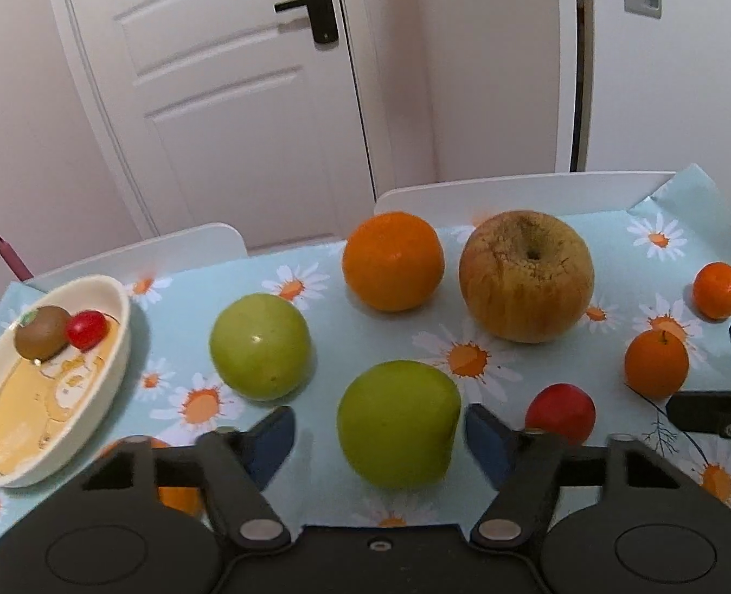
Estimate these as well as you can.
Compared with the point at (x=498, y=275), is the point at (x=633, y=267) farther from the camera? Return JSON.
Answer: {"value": true}
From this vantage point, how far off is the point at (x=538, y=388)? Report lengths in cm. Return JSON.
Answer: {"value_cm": 19.1}
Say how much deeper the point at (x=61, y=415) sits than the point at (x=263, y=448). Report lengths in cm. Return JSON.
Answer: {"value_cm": 10.8}
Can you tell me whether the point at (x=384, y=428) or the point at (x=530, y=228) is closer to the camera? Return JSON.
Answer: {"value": "point at (x=384, y=428)"}
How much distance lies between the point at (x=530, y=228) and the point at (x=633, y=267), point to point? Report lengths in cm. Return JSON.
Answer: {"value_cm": 12.0}
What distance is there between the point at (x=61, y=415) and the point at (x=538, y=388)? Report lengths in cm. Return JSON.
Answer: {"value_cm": 31.0}
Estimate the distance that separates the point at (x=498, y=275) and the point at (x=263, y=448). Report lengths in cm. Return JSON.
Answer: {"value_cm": 12.9}
